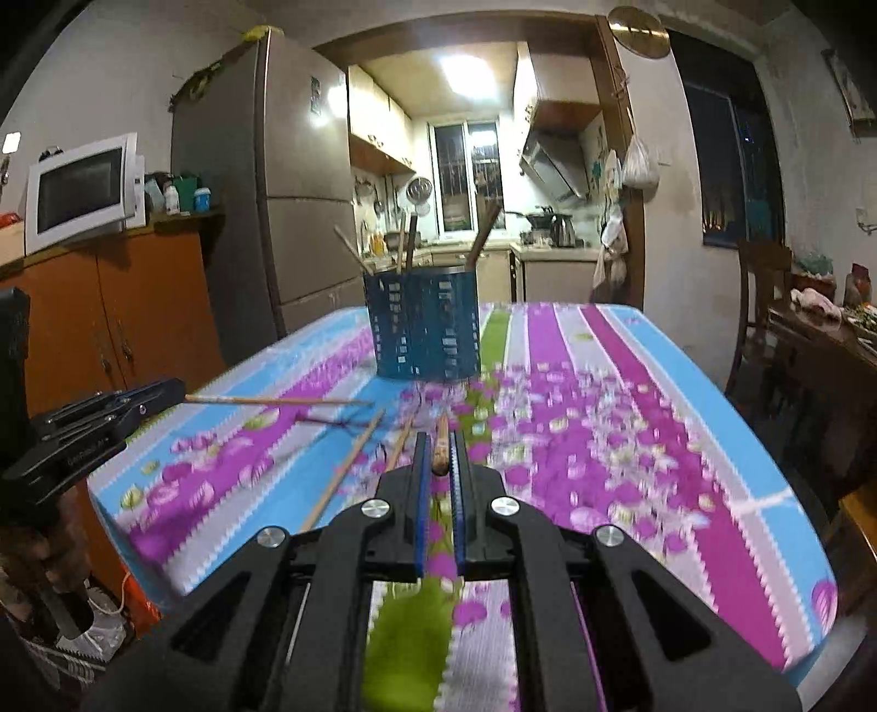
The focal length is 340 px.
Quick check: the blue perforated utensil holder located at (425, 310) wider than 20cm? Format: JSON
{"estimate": false}

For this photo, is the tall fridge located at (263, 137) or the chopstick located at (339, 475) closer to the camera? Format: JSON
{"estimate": "chopstick"}

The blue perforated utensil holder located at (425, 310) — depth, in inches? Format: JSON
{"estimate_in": 15.5}

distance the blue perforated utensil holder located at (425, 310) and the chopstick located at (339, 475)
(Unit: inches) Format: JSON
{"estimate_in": 8.4}

